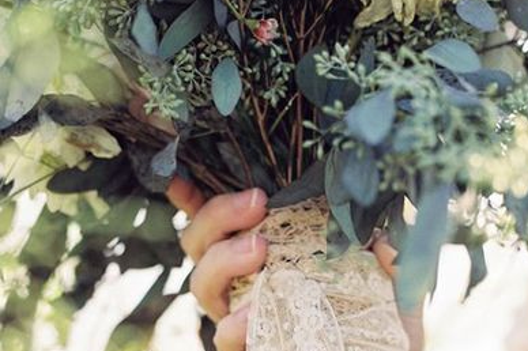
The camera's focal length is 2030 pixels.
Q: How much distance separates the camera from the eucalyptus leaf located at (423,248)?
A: The eucalyptus leaf located at (423,248) appears at a camera distance of 62.4 centimeters.
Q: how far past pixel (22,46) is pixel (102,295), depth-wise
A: Measured from the camera, pixel (102,295) sits behind pixel (22,46) by 18.5 centimeters.
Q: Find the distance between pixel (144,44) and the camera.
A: In camera coordinates, pixel (144,44) has a depth of 69.1 centimeters.
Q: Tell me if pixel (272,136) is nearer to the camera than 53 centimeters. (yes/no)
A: No.
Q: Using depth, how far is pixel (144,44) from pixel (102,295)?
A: The estimated distance from pixel (102,295) to pixel (144,44) is 20.9 centimeters.
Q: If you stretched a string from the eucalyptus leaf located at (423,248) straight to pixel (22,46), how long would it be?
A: As the crow flies, the eucalyptus leaf located at (423,248) to pixel (22,46) is 17.2 centimeters.
